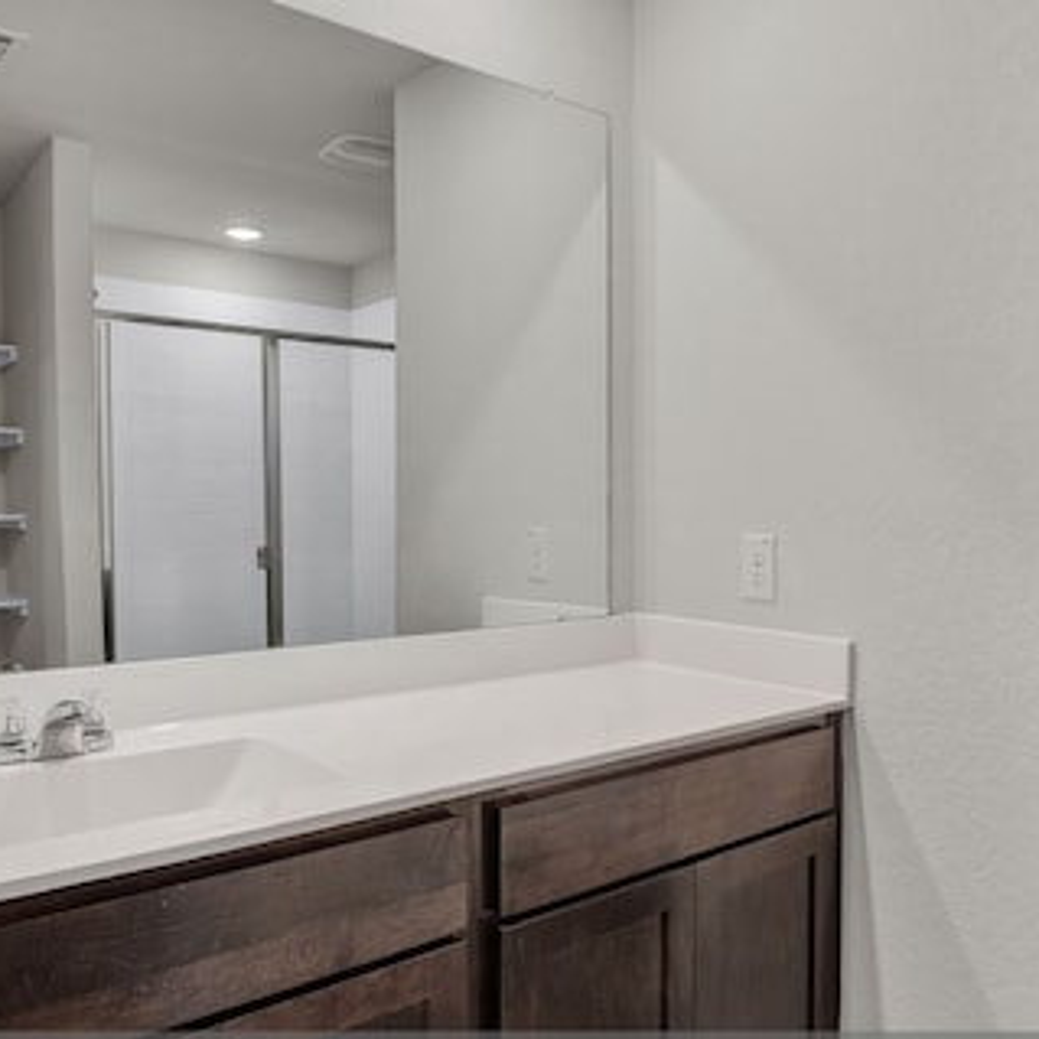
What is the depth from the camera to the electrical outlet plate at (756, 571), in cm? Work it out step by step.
Edge pixels: (759, 532), (758, 601)
True span parallel to the image plane: about 11.9 cm
Apparent span = sqrt((759 - 758)^2 + (601 - 532)^2) = 69 px
Focal length: about 1080 px
Distance from the camera = focal length * true span / apparent span = 1080 * 11.9 / 69 = 186.3 cm
